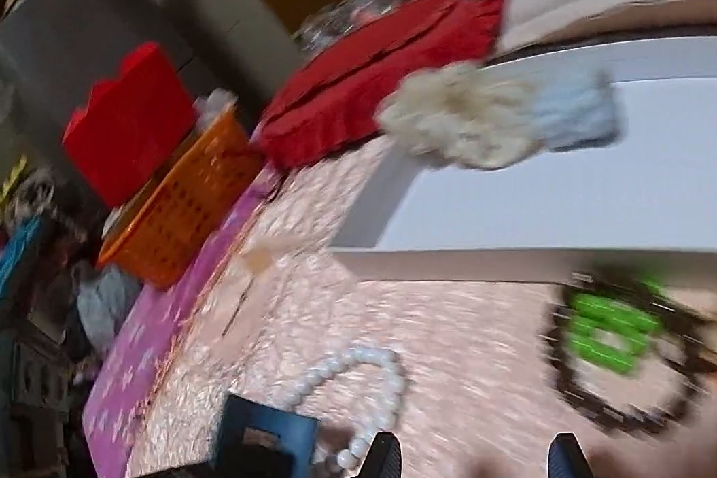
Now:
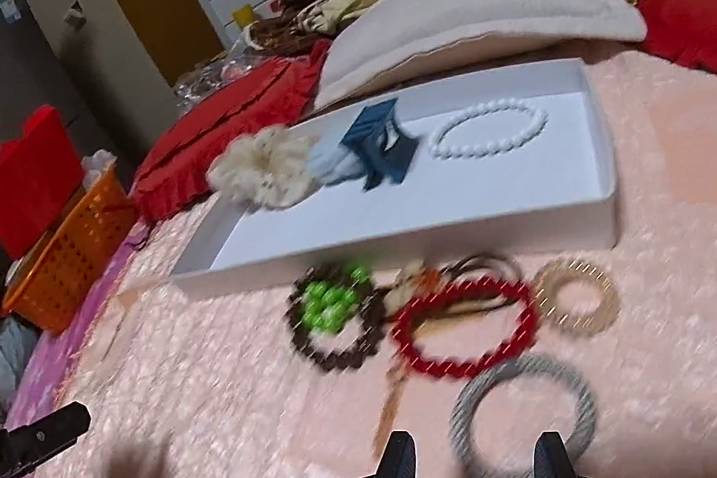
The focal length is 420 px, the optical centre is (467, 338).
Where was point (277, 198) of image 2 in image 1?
[483, 154]
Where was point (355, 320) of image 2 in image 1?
[658, 362]
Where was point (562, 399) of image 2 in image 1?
out of view
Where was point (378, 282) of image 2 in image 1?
[681, 305]
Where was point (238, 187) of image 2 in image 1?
[424, 134]
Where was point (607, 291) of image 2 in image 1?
out of view
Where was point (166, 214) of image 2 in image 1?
[303, 162]
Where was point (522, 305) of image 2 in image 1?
out of view
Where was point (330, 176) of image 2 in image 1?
[566, 138]
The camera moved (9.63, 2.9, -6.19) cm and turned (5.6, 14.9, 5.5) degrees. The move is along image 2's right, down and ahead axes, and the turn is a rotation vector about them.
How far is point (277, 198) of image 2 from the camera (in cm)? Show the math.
Same point in image 1: (483, 154)
Lens distortion: too large to triangulate
Depth by eye ≈ 32.3 cm
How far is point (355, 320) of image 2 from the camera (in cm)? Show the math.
Same point in image 1: (658, 362)
Lens distortion: too large to triangulate
Depth by eye ≈ 22.8 cm
